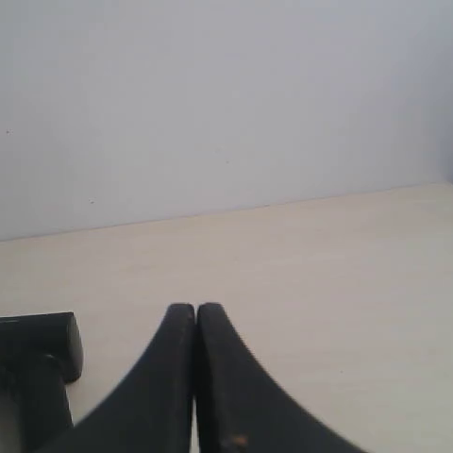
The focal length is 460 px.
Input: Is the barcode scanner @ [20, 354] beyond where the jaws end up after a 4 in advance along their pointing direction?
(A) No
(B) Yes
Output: B
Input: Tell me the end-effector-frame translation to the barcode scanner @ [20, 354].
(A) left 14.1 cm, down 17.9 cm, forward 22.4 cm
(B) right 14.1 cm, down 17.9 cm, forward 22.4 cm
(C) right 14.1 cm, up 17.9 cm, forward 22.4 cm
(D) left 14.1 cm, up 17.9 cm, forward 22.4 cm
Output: A
